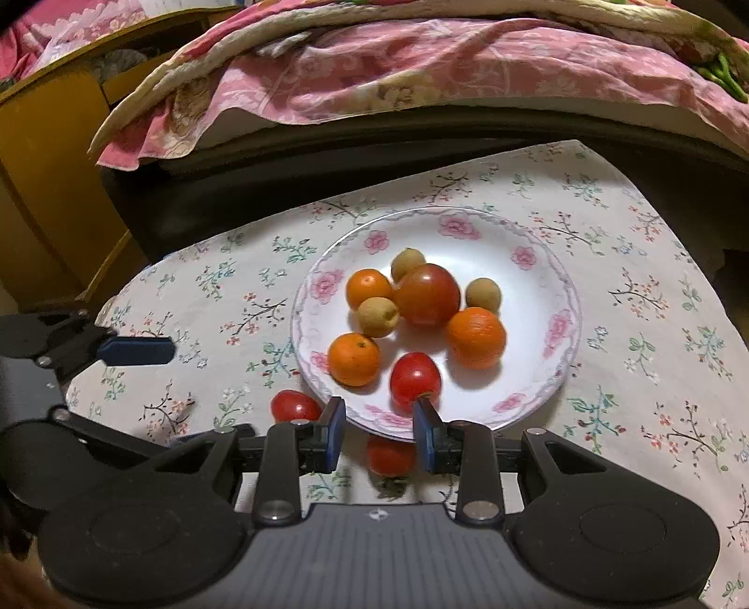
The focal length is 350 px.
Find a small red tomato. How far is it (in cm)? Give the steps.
Pixel: (414, 380)
Endpoints: (390, 392), (438, 369)
Size in the image = √((438 - 390)² + (392 - 369)²) = 53 px
Physical size ≈ 2.8 cm
Distance from the camera = focal length × physical size / size in the image = 350 × 2.8 / 53 = 18.5 cm
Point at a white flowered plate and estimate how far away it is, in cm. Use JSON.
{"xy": [560, 360], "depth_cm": 17.6}
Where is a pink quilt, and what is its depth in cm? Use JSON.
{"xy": [374, 71], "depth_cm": 26.8}
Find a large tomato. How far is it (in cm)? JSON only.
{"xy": [428, 293], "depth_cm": 20.7}
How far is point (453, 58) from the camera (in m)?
0.25
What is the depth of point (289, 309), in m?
0.27
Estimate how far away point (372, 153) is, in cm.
32.7
